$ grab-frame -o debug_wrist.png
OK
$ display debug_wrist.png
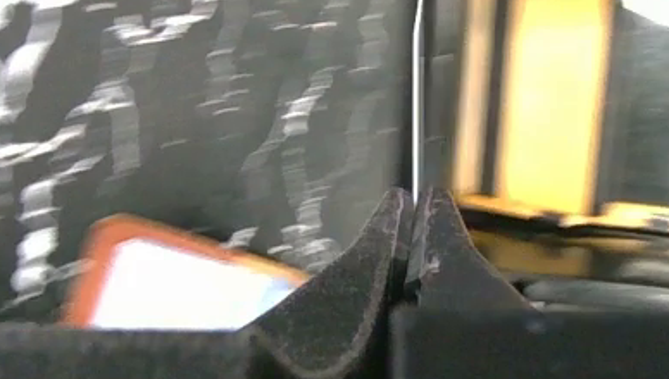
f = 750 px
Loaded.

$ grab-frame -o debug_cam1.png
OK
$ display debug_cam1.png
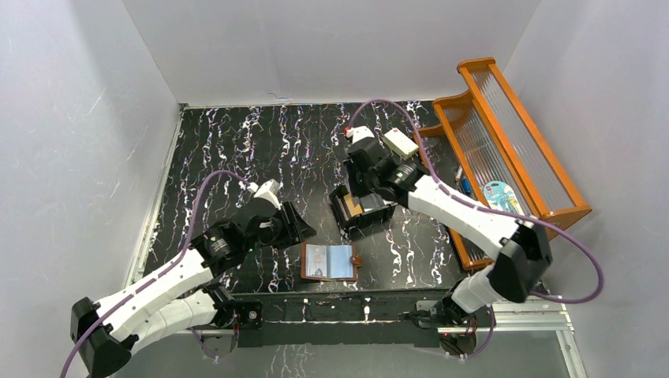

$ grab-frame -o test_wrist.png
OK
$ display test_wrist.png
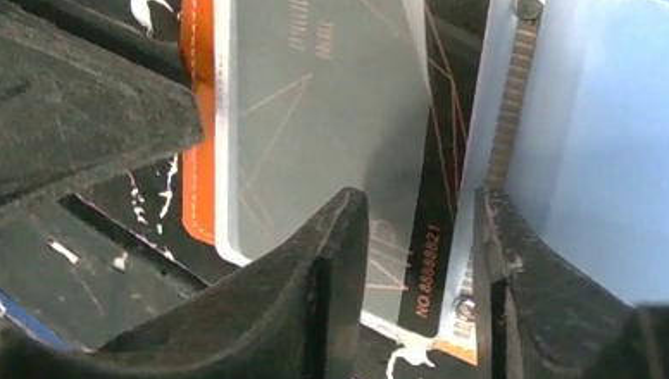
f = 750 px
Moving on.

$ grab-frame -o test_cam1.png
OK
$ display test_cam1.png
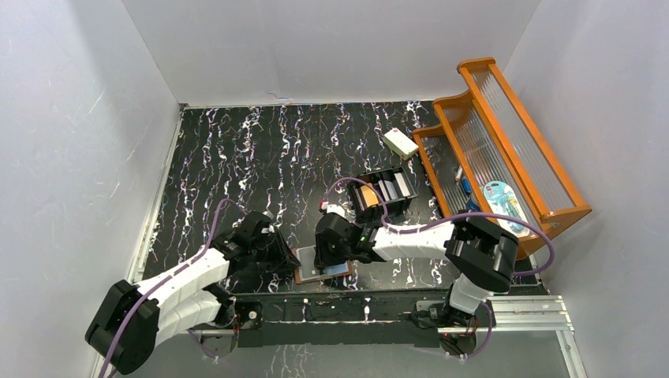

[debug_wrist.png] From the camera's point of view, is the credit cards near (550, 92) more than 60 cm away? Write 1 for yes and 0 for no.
0
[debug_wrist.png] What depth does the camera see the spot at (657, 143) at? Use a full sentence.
The estimated depth of the spot at (657, 143) from the camera is 29 cm.
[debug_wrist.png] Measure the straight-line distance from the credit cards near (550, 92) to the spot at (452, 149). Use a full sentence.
The straight-line distance between the credit cards near (550, 92) and the spot at (452, 149) is 4 cm.
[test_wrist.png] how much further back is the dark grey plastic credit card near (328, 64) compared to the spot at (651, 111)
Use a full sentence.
Taking the spot at (651, 111) as the reference, the dark grey plastic credit card near (328, 64) is farther away by 3 cm.
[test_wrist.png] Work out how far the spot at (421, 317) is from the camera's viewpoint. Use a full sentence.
The spot at (421, 317) has a depth from the camera of 16 cm.
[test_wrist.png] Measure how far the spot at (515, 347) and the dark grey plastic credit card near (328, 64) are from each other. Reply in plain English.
Straight-line distance, the spot at (515, 347) to the dark grey plastic credit card near (328, 64): 8 cm.
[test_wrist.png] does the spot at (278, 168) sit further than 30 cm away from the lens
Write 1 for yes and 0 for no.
0
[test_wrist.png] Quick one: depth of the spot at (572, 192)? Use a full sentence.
The camera depth at the spot at (572, 192) is 13 cm.
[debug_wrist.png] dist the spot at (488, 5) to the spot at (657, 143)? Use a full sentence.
The spot at (488, 5) and the spot at (657, 143) are 9 cm apart.
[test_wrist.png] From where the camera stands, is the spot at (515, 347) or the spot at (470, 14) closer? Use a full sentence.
Between the spot at (515, 347) and the spot at (470, 14), the one more in the foreground is the spot at (515, 347).
